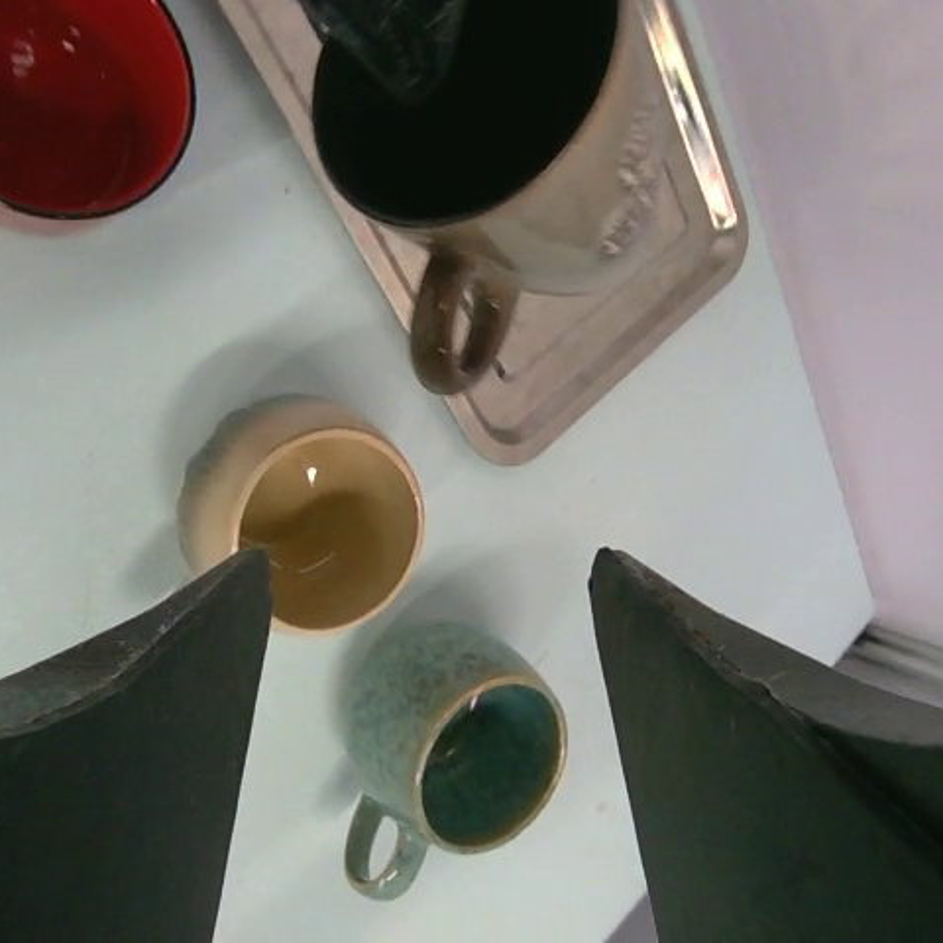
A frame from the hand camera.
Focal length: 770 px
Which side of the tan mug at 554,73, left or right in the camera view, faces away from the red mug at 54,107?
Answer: right
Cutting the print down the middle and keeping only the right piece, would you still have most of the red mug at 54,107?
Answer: no
